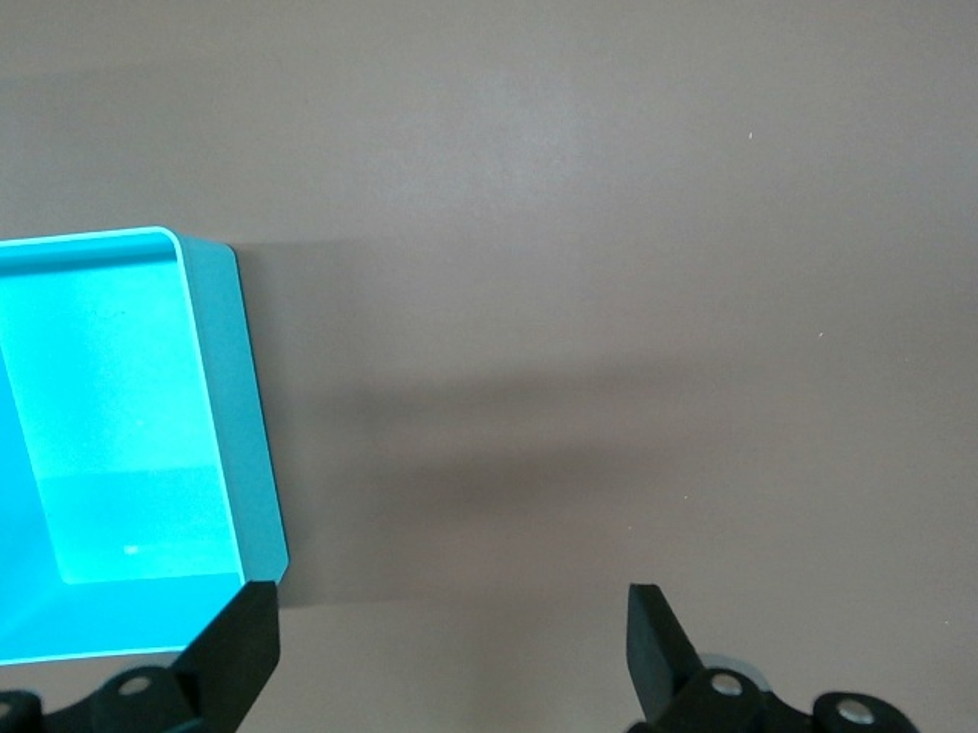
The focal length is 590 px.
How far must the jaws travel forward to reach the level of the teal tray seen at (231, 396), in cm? 29.7 cm
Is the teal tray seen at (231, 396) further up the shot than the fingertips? Yes
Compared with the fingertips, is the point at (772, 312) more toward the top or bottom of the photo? Top
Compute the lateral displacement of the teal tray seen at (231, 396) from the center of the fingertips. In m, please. Left 0.194 m
